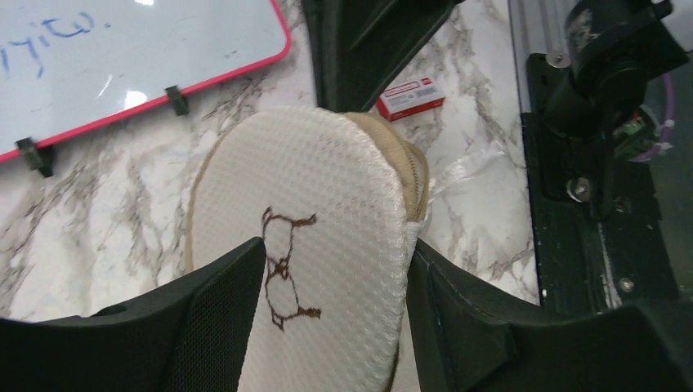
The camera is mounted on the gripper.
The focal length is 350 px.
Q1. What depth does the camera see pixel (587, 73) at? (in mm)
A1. 297

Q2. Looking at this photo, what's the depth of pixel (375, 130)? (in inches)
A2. 5.1

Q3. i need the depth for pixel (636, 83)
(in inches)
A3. 11.3

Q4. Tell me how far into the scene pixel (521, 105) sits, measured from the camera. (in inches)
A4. 16.3

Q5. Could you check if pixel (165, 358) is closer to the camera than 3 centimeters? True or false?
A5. false

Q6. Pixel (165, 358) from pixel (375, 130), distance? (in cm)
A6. 9.5

